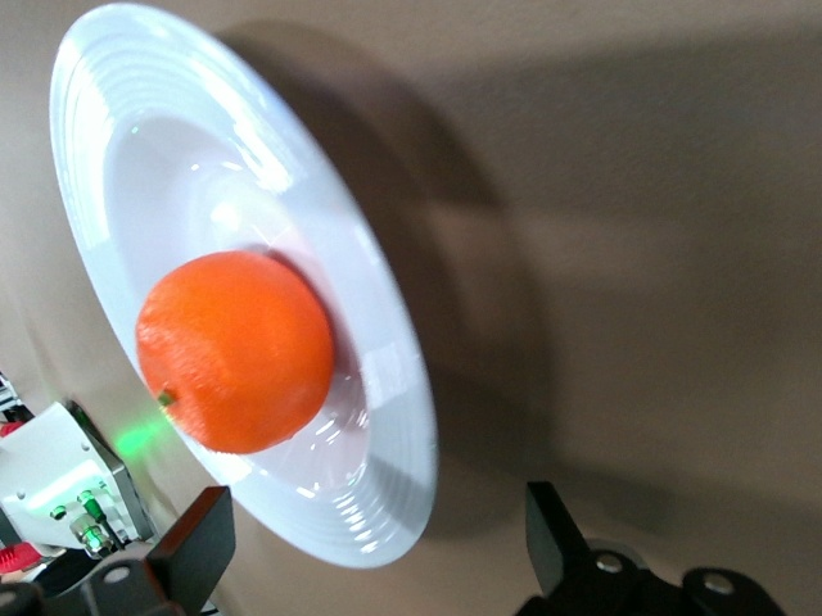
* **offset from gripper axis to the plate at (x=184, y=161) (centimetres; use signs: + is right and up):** [-7.6, 11.3]
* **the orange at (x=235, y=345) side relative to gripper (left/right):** left
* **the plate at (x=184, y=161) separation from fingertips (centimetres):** 14.1
